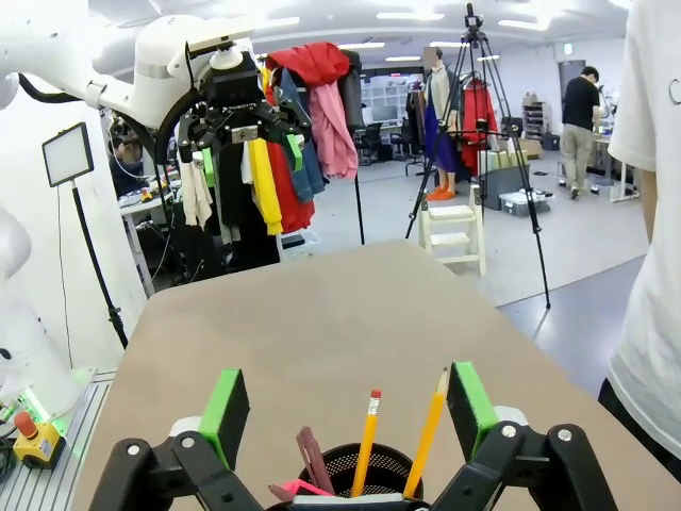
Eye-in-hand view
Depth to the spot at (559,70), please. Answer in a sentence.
The scene depth at the spot at (559,70) is 5.11 m.
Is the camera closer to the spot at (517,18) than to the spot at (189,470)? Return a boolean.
False
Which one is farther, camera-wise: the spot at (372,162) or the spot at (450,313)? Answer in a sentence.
Of the spot at (372,162) and the spot at (450,313), the more remote from the camera is the spot at (372,162).
